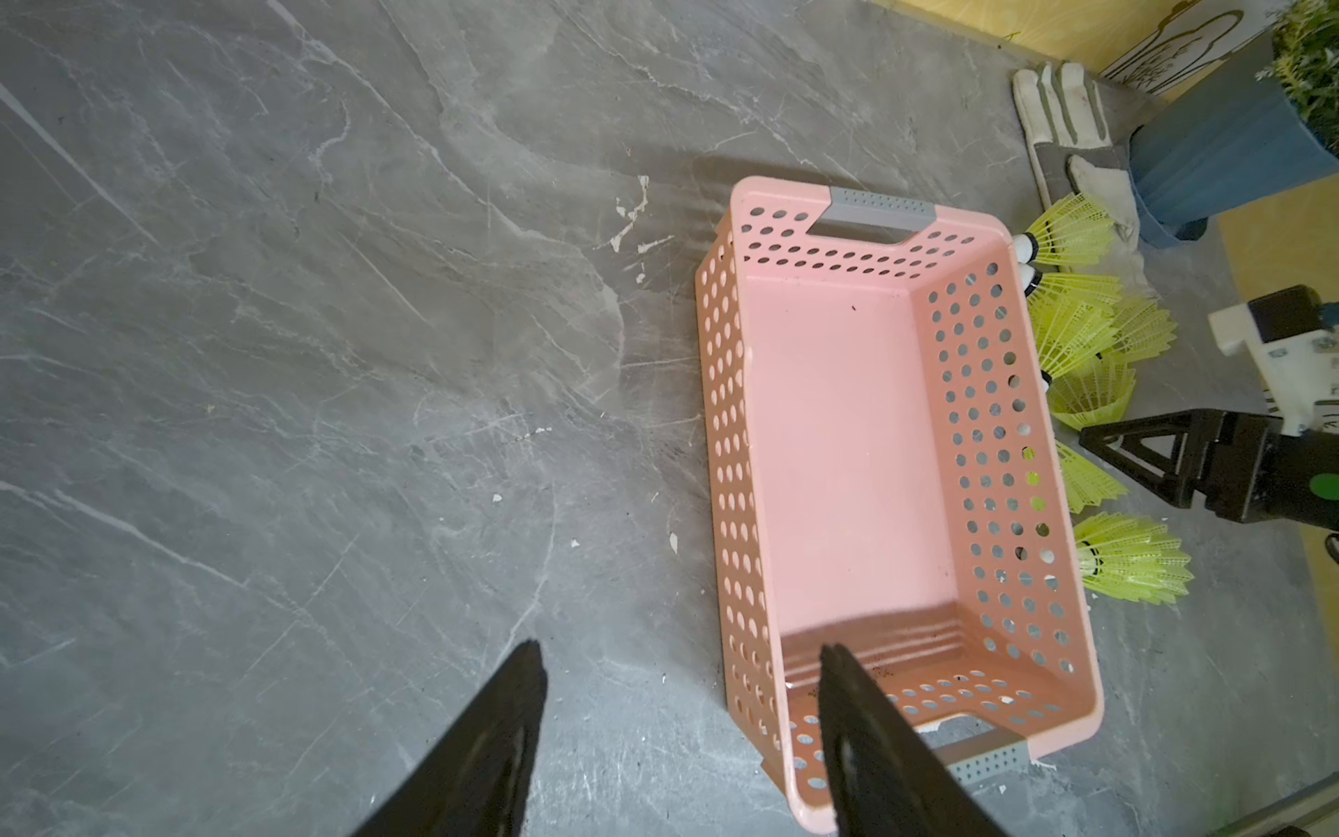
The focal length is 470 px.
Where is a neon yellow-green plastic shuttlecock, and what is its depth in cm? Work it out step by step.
Pixel: (1132, 559)
Edges: (1128, 599), (1137, 518)
Apparent span = √((1137 − 1128)² + (599 − 518)²) = 81 px
Real span ≈ 5.8 cm
Depth = focal length × real span / apparent span = 470 × 5.8 / 81 = 33.7 cm
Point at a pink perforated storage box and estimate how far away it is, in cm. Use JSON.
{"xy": [895, 538], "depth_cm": 33.8}
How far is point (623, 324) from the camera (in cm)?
30.3
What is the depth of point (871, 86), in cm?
42.0
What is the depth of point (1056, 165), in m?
0.478
